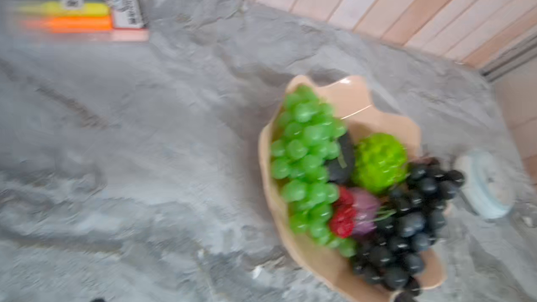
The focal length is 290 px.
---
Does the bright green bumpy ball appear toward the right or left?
right
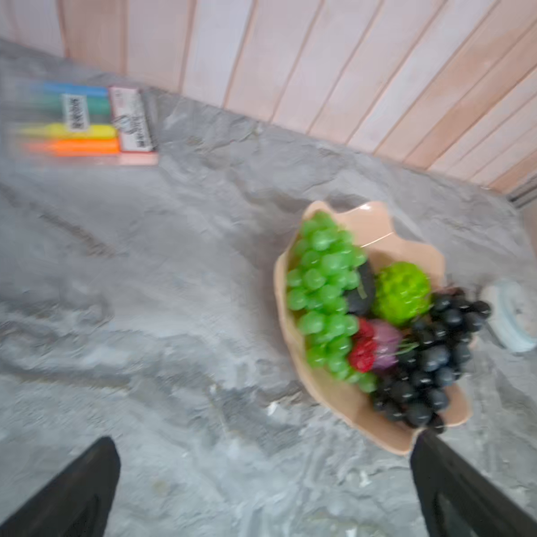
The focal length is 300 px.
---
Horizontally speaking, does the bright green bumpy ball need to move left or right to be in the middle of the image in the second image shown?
left
